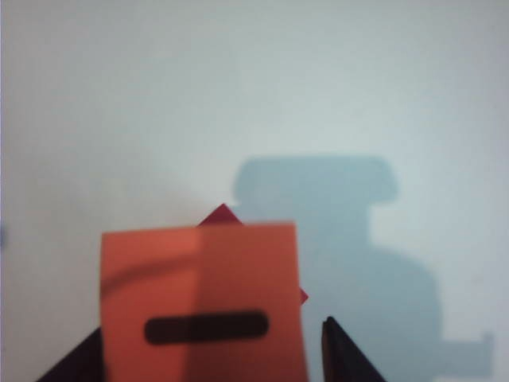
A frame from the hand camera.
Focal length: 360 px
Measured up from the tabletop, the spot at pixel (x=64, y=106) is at 0.0 centimeters.
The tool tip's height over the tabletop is 9.3 centimeters.
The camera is 19.3 centimeters above the tabletop.
